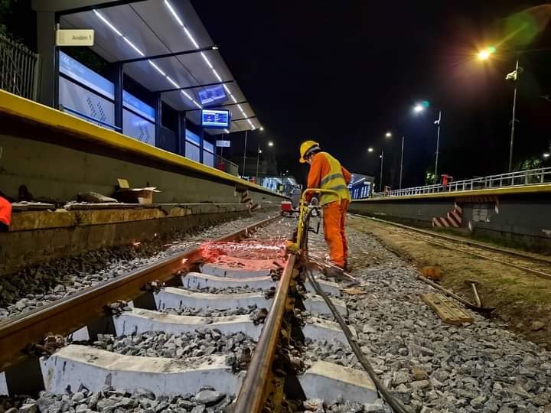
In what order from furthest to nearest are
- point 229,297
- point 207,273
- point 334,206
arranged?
point 334,206
point 207,273
point 229,297

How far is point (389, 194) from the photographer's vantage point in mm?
43812

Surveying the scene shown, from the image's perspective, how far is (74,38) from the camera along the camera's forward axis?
9.23 meters

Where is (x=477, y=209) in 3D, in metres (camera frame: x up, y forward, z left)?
(-0.14, 14.63, -8.23)

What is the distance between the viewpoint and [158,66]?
54.2 ft

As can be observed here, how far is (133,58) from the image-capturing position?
15.4m

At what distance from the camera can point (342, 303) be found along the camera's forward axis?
11.9 ft

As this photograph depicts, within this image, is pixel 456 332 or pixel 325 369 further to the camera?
pixel 456 332

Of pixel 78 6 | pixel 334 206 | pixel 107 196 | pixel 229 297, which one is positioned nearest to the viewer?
pixel 229 297

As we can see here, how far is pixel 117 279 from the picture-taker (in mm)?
3051

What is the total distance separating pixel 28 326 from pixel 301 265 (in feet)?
10.8

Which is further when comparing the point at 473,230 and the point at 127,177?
the point at 473,230

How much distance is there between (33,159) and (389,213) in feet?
98.5

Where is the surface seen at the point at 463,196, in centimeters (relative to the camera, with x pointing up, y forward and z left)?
(42, 1562, -816)

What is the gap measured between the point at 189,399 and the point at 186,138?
24.4 m

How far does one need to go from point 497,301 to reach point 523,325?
2.68 feet

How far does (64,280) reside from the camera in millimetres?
3852

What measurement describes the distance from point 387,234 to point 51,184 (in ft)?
36.3

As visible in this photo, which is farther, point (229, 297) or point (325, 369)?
point (229, 297)

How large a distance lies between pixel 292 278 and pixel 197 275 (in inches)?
41.4

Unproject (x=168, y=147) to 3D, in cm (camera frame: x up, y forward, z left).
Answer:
(350, 2150, 638)

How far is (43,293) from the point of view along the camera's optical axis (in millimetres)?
3426

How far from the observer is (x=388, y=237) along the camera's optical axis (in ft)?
39.3
